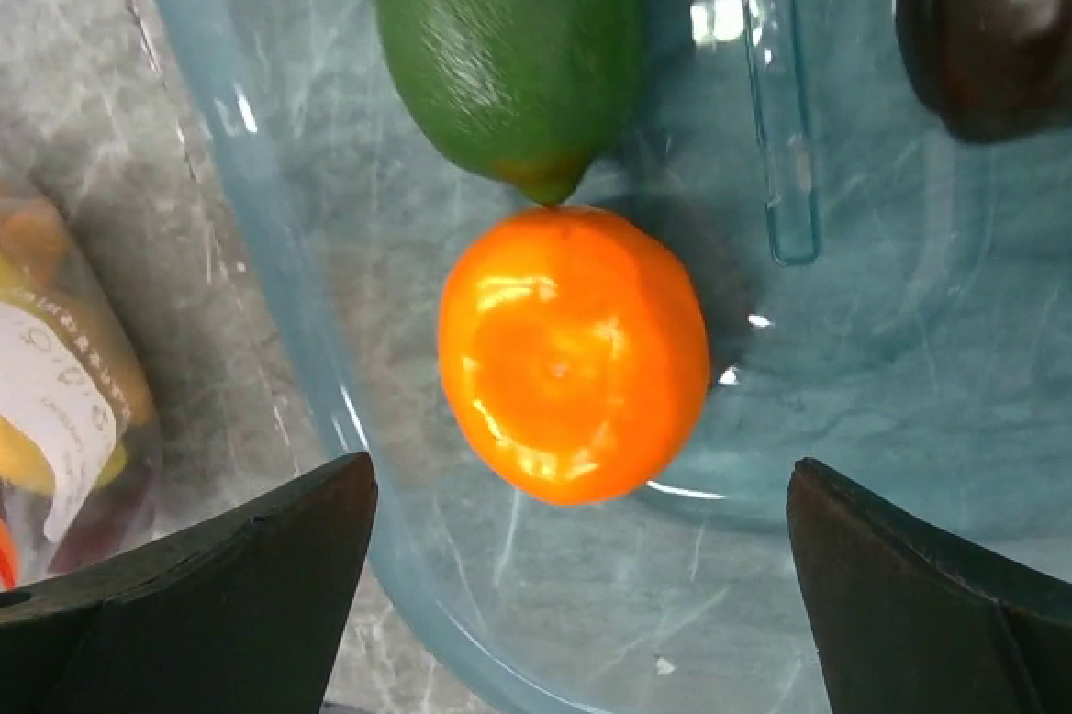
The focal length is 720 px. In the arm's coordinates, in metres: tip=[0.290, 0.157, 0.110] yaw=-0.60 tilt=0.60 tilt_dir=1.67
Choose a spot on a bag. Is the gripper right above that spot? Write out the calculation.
Bag: at (79, 423)
Going straight down, the gripper lands at: (650, 392)
Error right in the picture ≈ -0.201 m
Error up in the picture ≈ -0.037 m
Picture right, in the arm's axes = (cos(yaw), sin(yaw)) = (cos(-0.60), sin(-0.60)) = (0.825, -0.565)
Picture up, in the arm's axes = (-sin(yaw), cos(yaw)) = (0.565, 0.825)
Move = error right × picture right + error up × picture up = -0.201 × (0.825, -0.565) + (-0.037) × (0.565, 0.825) = (-0.187, 0.083) m
New position = tip + move = (0.290, 0.157) + (-0.187, 0.083) = (0.103, 0.240) m
Length of the move = √((-0.187)² + 0.083²) = 0.205 m
Lined up (within 0.02 m)? 0.205 ≥ 0.02, so no
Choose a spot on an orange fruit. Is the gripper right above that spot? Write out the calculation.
Orange fruit: at (573, 351)
Going straight down, the gripper lands at: (650, 392)
Error right in the picture ≈ -0.020 m
Error up in the picture ≈ 0.009 m
Picture right, in the arm's axes = (cos(yaw), sin(yaw)) = (cos(-0.60), sin(-0.60)) = (0.825, -0.565)
Picture up, in the arm's axes = (-sin(yaw), cos(yaw)) = (0.565, 0.825)
Move = error right × picture right + error up × picture up = -0.020 × (0.825, -0.565) + 0.009 × (0.565, 0.825) = (-0.011, 0.019) m
New position = tip + move = (0.290, 0.157) + (-0.011, 0.019) = (0.279, 0.176) m
Length of the move = √((-0.011)² + 0.019²) = 0.022 m
Lined up (within 0.02 m)? 0.022 ≥ 0.02, so no
